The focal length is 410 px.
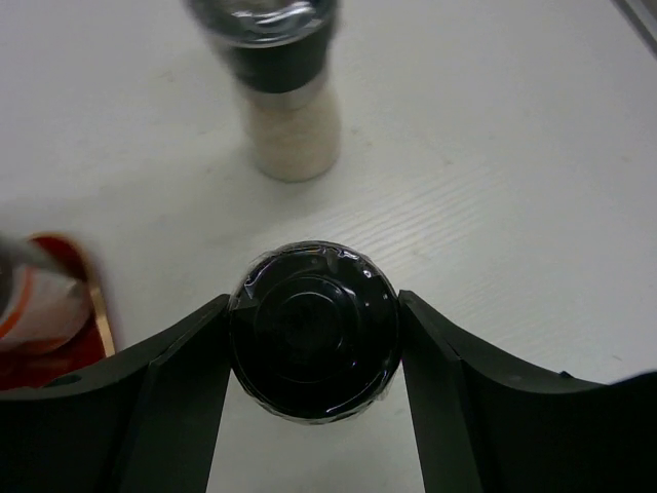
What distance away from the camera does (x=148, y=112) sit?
0.288 meters

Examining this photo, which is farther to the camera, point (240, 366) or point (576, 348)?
point (576, 348)

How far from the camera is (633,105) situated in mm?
283

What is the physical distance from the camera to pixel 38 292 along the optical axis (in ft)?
0.663

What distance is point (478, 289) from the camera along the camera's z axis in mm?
253

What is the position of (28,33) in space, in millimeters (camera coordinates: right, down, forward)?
(-232, -166, 307)

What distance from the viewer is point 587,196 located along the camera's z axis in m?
0.266

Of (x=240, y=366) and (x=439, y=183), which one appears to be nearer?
(x=240, y=366)

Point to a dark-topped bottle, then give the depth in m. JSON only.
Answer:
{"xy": [313, 331], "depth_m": 0.119}

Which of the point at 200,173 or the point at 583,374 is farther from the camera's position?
the point at 200,173

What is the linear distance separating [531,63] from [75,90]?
0.336 meters

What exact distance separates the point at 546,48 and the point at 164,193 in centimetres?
29.5

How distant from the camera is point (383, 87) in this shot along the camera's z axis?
29.0 cm

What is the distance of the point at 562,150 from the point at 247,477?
0.951 ft

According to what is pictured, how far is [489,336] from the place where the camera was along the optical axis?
0.245m

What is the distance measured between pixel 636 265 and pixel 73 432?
30.5cm

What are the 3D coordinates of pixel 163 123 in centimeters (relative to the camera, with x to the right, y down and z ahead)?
(-11.9, -9.0, 28.6)

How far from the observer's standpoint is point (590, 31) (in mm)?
298
